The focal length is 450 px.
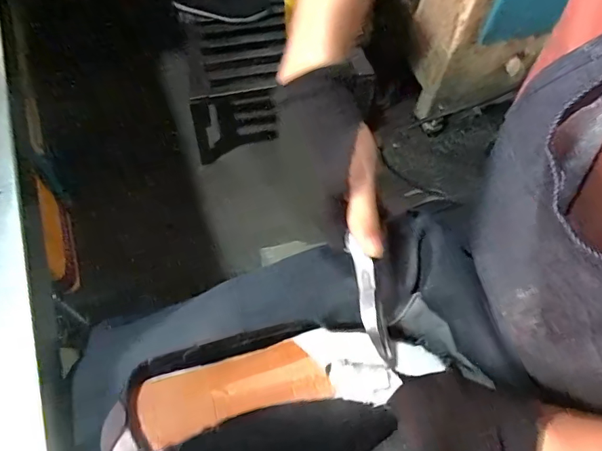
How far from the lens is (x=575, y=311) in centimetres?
28.4

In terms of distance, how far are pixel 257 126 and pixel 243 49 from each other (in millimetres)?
227

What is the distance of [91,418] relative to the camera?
328 millimetres

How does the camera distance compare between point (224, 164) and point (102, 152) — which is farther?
point (224, 164)

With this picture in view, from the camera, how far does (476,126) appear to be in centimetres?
134.4

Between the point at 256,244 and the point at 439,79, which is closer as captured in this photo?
the point at 439,79

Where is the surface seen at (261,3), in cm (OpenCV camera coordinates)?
(-11.9, -67.1, 134.0)

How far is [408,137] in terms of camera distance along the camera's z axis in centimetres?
134.4

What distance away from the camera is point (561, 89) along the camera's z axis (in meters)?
0.260

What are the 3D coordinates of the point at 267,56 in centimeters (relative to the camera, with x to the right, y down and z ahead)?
(-8.7, -44.1, 116.0)

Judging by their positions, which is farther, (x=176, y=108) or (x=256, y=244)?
(x=256, y=244)

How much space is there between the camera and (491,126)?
1338 mm

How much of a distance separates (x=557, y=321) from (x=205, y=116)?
104.6 cm

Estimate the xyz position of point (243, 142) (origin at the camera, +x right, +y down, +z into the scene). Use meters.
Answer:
(-0.169, -0.242, 1.299)

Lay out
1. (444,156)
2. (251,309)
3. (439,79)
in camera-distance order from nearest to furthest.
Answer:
(251,309) → (439,79) → (444,156)

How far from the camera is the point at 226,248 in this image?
1.398m

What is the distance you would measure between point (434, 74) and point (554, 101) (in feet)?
3.383

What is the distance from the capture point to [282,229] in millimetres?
1467

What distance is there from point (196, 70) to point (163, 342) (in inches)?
35.03

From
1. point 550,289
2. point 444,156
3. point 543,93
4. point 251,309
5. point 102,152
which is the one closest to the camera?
point 543,93

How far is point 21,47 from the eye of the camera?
0.860m

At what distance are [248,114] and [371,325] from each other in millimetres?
1046

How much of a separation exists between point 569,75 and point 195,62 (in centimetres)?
100.1
